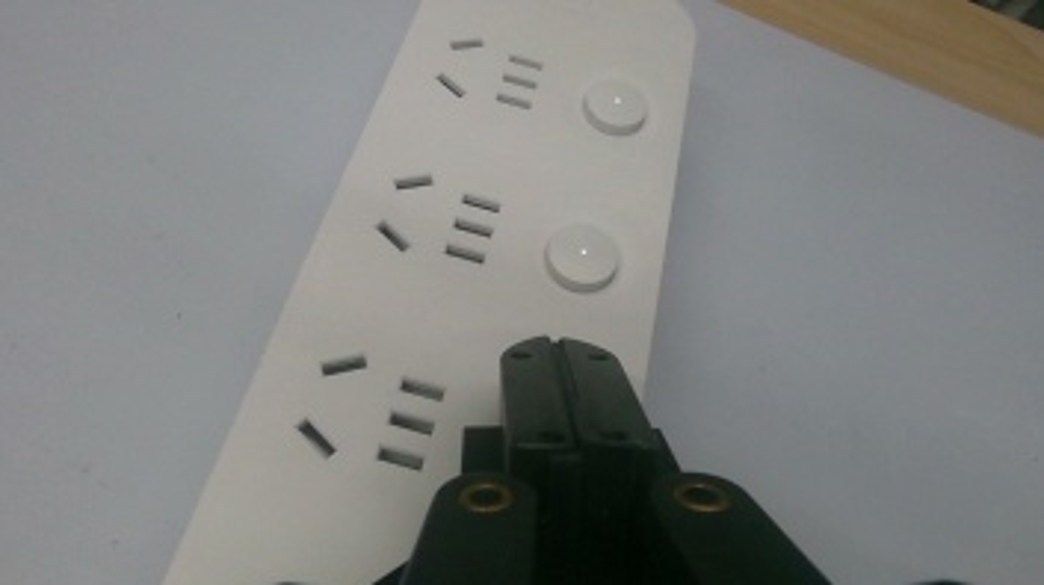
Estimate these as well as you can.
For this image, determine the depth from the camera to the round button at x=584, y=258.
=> Around 12.6 cm.
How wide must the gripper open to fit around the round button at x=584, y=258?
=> 1.4 cm wide.
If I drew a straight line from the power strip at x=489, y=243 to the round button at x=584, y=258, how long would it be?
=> 1.9 cm
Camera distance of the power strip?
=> It's 12.6 cm away.
